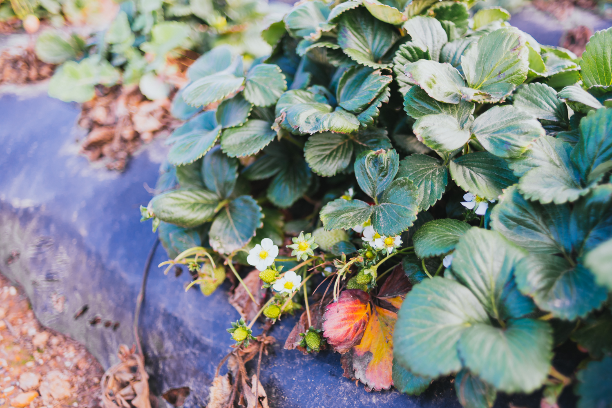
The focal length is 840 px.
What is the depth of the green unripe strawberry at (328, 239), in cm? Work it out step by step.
Opposite edges: (312, 235), (348, 235)
Real span ≈ 3.3 cm
Span in the image = 348 - 312 = 36 px
Distance = focal length × real span / span in the image = 840 × 3.3 / 36 = 77.0 cm
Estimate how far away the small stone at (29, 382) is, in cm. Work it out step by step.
Opposite edges: (19, 378), (40, 378)
Real span ≈ 2.2 cm
Span in the image = 40 - 19 = 21 px
Distance = focal length × real span / span in the image = 840 × 2.2 / 21 = 88.0 cm
